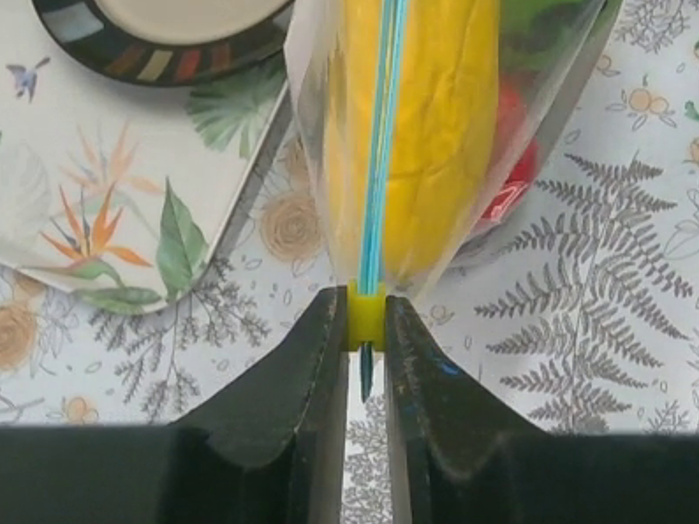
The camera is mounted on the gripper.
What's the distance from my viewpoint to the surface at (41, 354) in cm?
40.1 centimeters
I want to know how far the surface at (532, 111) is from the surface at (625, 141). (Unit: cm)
17.6 centimeters
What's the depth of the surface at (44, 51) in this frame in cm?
43.8 centimeters
